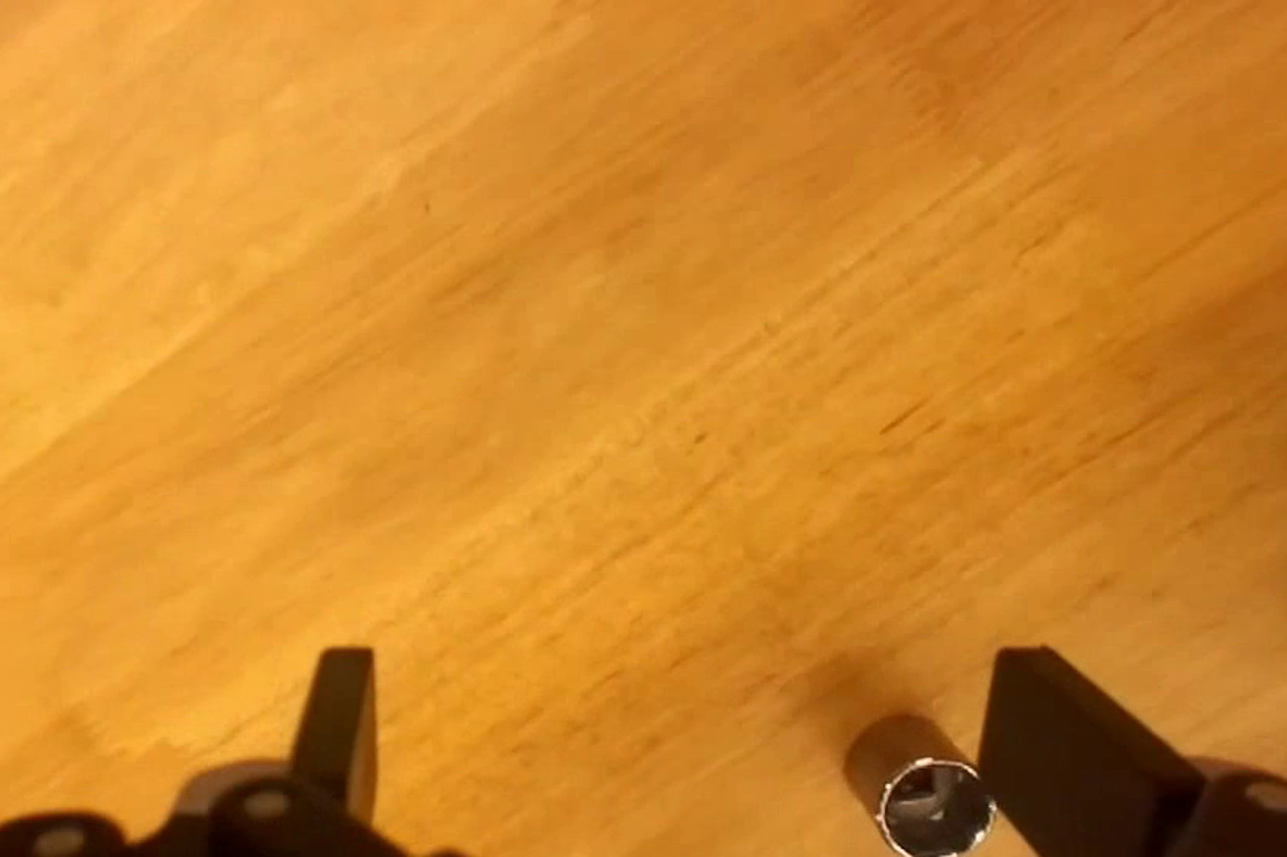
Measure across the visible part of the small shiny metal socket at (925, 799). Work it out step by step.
Real size ≈ 3.6 cm
Endpoints: (877, 722), (960, 854)
Size in the image = √((960 − 877)² + (854 − 722)²) = 156 px
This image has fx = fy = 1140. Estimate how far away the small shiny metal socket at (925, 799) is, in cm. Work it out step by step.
Distance = focal length × real size ÷ size in the image = 1140 × 3.6 ÷ 156 = 26.3 cm
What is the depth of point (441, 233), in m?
0.27
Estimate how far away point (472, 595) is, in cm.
28.6
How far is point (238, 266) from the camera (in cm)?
27.2
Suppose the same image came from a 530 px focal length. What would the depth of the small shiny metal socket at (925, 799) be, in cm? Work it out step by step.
Distance = focal length × real size ÷ size in the image = 530 × 3.6 ÷ 156 = 12.2 cm
